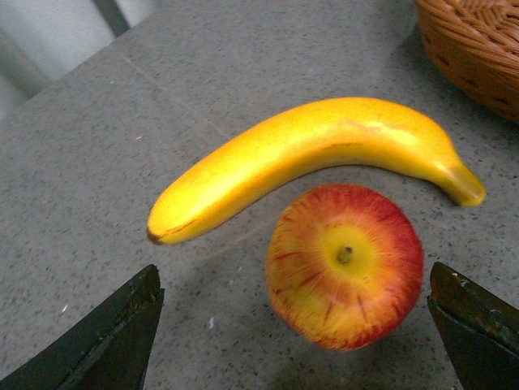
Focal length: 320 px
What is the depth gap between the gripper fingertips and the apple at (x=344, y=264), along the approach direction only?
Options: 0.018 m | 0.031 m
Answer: 0.018 m
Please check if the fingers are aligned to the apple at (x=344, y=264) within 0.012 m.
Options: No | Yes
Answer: No
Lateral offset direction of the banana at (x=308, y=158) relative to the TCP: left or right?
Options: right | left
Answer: right
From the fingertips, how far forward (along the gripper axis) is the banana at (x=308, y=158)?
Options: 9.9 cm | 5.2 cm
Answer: 9.9 cm
